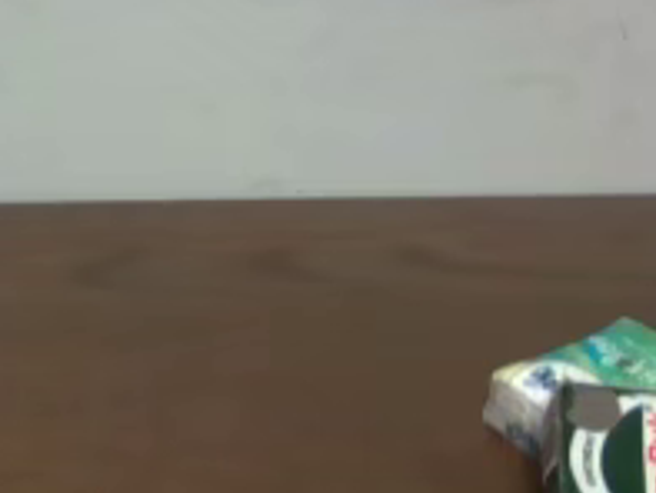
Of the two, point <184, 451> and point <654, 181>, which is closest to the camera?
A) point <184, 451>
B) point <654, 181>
A)
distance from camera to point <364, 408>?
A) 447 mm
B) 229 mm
A)
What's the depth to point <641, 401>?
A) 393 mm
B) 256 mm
A)
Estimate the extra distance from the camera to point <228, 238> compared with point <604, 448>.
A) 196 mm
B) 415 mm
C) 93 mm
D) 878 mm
A)
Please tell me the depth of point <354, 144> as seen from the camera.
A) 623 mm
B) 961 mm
A)
